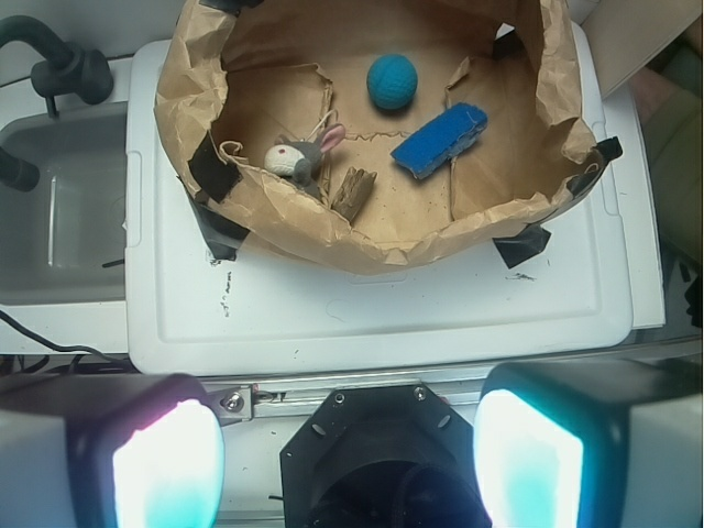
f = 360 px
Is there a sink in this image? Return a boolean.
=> True
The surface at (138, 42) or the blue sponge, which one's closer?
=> The blue sponge.
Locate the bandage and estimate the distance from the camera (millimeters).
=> No bandage in this image.
